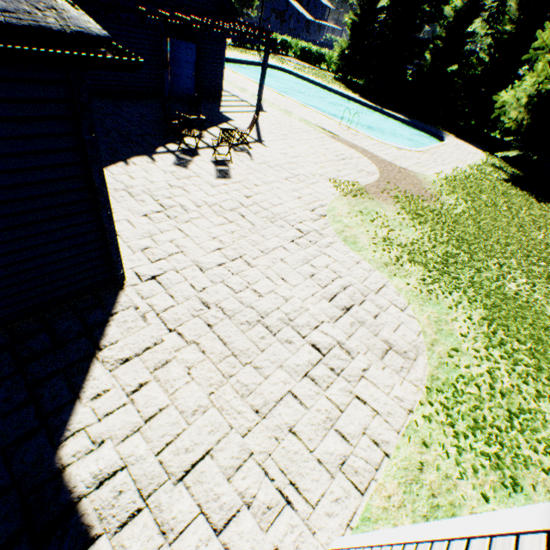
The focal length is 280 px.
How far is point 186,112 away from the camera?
39.9ft

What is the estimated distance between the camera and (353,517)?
10.7 feet

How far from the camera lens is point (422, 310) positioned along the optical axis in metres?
6.21

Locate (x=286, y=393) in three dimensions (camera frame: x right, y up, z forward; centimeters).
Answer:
(17, -178, 414)

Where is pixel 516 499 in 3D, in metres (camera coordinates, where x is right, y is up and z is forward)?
(3.34, -3.11, 3.81)

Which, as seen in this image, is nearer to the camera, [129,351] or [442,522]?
[442,522]

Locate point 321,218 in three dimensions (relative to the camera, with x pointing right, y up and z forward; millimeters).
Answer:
(1384, 1663, 8125)

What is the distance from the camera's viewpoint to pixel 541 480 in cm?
407

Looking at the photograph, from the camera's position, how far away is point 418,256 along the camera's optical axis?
7645mm

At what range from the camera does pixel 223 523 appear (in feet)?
9.72

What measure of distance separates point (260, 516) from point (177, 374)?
199 cm

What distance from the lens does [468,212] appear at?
11078 mm

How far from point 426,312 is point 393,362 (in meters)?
1.90

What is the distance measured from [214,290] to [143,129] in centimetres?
795

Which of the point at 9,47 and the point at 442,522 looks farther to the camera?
the point at 9,47

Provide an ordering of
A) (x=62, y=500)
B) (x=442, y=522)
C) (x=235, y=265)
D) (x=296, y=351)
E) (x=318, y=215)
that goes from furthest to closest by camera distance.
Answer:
(x=318, y=215) > (x=235, y=265) > (x=296, y=351) > (x=62, y=500) > (x=442, y=522)

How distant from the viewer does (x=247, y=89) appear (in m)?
17.9

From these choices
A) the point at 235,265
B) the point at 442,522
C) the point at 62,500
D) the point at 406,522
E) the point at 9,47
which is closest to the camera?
the point at 442,522

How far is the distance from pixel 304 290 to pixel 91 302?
152 inches

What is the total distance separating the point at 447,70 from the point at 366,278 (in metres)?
33.1

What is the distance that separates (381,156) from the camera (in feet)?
45.9

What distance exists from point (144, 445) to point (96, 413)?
29.1 inches

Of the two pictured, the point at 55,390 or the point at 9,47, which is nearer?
the point at 9,47
